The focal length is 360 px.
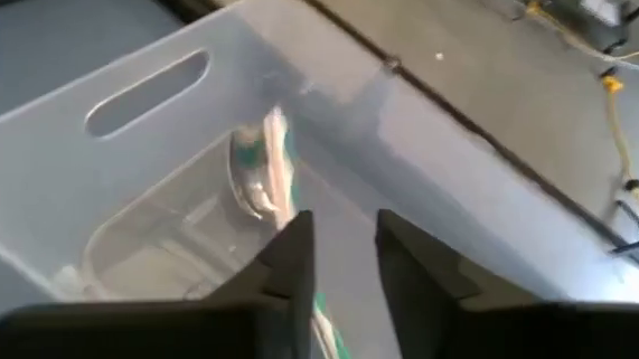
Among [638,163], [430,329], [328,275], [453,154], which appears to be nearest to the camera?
[430,329]

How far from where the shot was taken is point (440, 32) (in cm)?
199.7

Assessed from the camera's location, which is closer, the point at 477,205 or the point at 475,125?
the point at 477,205

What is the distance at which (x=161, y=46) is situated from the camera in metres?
0.23

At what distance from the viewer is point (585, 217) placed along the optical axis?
170.2 cm

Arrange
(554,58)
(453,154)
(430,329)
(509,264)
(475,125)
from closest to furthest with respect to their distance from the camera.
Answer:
(430,329) < (509,264) < (453,154) < (475,125) < (554,58)

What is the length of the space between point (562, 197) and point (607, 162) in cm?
50.7

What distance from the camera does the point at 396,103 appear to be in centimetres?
27.1

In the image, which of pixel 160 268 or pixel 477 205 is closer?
pixel 160 268

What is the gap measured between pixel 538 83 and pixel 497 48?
0.30m

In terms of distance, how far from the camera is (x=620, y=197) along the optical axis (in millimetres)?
1858

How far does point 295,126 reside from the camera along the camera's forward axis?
0.23 meters

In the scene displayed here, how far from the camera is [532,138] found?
183.8 cm

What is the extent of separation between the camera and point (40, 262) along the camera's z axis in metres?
0.15

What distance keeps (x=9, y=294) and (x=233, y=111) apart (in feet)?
0.47

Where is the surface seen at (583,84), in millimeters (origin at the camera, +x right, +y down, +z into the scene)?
(1618, -585, 2256)

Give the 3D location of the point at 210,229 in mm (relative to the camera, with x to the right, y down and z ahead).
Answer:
(-56, 26, 187)

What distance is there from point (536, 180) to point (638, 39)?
2102 millimetres

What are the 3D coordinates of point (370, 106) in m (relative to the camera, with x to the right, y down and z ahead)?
(0.036, -0.052, 0.261)

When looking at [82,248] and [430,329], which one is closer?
[430,329]

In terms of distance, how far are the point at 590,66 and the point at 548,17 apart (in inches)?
17.63

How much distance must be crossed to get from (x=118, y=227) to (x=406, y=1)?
220.0 centimetres

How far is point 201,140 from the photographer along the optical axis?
209 mm
